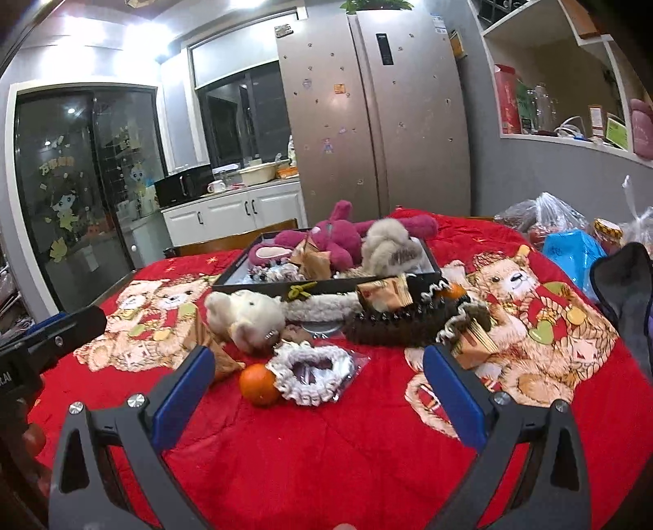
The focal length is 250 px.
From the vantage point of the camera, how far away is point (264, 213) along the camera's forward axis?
1.75 metres

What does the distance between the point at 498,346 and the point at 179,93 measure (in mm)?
2754

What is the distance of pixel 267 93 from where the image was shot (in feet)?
5.63

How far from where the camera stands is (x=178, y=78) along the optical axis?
1573 millimetres

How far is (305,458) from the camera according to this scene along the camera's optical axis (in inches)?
5.90

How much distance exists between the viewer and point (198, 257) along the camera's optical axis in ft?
1.91

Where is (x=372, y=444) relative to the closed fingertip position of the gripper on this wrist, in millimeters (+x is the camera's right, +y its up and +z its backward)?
(38, -92, -23)

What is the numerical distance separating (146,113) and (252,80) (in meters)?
1.08

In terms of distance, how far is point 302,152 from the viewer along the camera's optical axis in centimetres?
115.3

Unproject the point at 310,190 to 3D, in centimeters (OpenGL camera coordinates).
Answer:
(-4.8, 42.3, -124.5)

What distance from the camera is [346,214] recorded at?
42.3cm

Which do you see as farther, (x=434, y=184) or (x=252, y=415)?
(x=434, y=184)

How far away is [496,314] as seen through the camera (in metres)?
0.24

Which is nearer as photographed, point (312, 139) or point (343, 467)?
point (343, 467)

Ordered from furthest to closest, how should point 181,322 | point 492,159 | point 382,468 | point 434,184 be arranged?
point 434,184 > point 492,159 > point 181,322 > point 382,468

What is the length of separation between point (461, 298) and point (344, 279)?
140 millimetres

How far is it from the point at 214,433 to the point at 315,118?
1255mm

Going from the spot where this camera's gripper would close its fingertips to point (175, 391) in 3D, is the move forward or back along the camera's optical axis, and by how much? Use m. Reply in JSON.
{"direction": "back", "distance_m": 0.058}

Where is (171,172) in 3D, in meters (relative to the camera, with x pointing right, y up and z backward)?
(-1.430, 0.968, -1.980)

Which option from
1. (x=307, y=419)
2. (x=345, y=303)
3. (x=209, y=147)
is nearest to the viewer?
(x=307, y=419)

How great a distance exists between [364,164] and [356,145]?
10.3 centimetres

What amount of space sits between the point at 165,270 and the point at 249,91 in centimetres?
199.0

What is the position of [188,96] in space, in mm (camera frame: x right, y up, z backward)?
(-1216, 1641, -1663)

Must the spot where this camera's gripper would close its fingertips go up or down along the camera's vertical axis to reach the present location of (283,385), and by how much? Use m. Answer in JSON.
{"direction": "down", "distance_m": 0.057}

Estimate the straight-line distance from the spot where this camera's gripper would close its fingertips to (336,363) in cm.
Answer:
9.7

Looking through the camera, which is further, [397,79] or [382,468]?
[397,79]

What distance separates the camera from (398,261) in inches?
12.70
